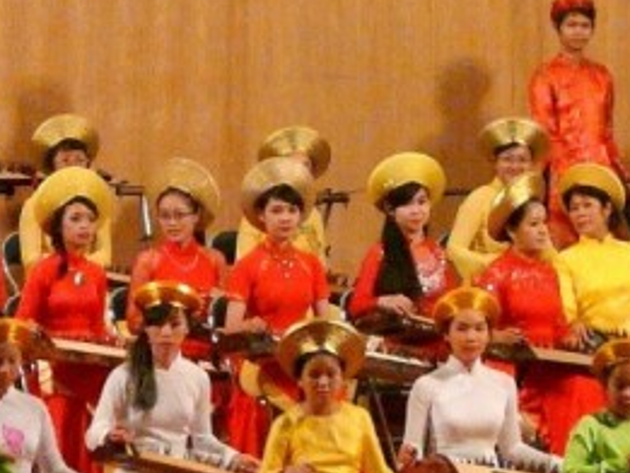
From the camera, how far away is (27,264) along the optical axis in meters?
12.3

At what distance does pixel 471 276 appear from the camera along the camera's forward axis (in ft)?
40.2

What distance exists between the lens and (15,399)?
406 inches

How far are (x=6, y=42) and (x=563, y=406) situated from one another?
155 inches

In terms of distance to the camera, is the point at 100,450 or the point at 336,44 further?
the point at 336,44

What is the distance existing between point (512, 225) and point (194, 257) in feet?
3.70

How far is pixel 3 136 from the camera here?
47.5 feet

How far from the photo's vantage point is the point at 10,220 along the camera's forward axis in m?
14.4

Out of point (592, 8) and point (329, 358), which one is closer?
point (329, 358)

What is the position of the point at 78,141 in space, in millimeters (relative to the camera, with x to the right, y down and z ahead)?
(-899, -363, 13189)

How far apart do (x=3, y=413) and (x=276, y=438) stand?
32.0 inches

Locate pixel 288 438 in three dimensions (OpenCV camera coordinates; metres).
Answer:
(-0.08, 0.60, 10.31)

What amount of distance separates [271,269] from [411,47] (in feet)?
9.70

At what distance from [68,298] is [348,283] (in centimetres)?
192

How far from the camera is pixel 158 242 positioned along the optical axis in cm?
1377

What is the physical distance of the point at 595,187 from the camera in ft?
39.7

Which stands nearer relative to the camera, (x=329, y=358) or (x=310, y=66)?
(x=329, y=358)

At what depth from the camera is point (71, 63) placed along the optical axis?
14518 millimetres

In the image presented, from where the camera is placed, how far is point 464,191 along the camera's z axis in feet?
47.6

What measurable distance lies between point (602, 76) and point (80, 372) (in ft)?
10.5

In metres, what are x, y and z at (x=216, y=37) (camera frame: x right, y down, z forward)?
(-0.41, -0.83, 14.55)
